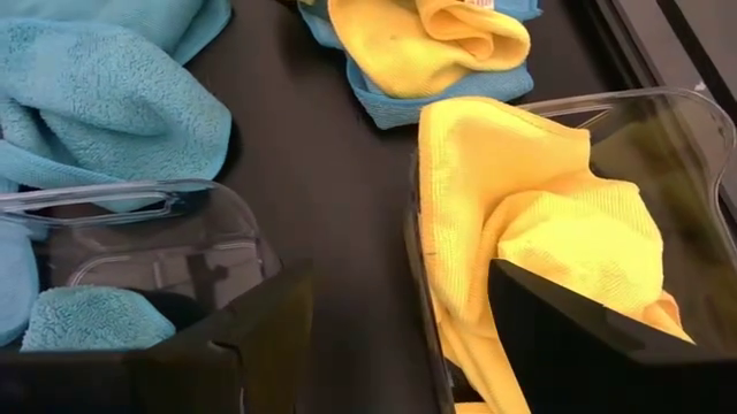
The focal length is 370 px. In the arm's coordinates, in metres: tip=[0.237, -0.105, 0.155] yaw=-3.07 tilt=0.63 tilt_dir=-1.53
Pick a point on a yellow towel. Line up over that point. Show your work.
Yellow towel: pixel (518, 219)
Going straight down, the gripper lands at: (377, 296)
Error right in the picture: about 0.072 m
Error up in the picture: about 0.037 m
Picture right, in the arm's axes = (cos(yaw), sin(yaw)) = (cos(-3.07), sin(-3.07)) = (-0.997, -0.072)
Picture up, in the arm's axes = (-sin(yaw), cos(yaw)) = (0.072, -0.997)
Move = error right * picture right + error up * picture up = 0.072 * (-0.997, -0.072) + 0.037 * (0.072, -0.997) = (-0.069, -0.042) m
Goal = tip + move = (0.237, -0.105) + (-0.069, -0.042) = (0.168, -0.147) m
Length of the move = sqrt((-0.069)^2 + (-0.042)^2) = 0.081 m
Lined up to begin with (within 0.02 m)? 0.081 >= 0.02, so no
